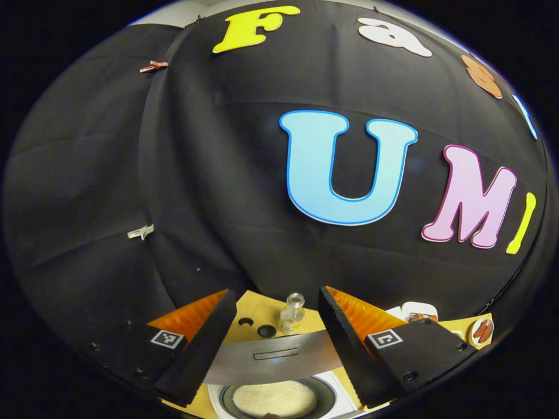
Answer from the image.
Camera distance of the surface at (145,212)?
About 54.7 centimetres.
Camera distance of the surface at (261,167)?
About 47.1 centimetres.
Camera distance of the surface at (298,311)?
About 40.8 centimetres.
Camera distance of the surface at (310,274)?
About 51.5 centimetres.
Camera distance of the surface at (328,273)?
About 49.5 centimetres.
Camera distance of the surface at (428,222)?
About 36.3 centimetres.
